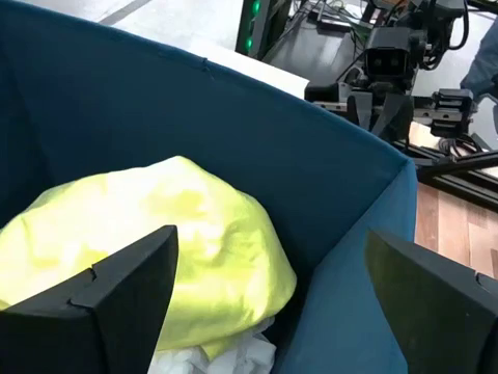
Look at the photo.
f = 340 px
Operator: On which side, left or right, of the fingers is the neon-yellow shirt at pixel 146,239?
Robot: left
